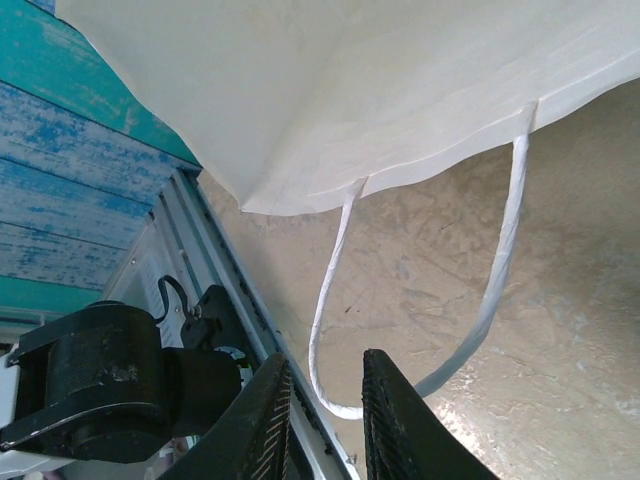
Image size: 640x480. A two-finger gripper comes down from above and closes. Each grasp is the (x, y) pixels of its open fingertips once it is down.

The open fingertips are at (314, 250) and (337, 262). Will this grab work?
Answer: No

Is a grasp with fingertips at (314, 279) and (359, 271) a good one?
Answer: Yes

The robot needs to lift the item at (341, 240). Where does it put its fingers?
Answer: [[311, 291], [370, 222]]

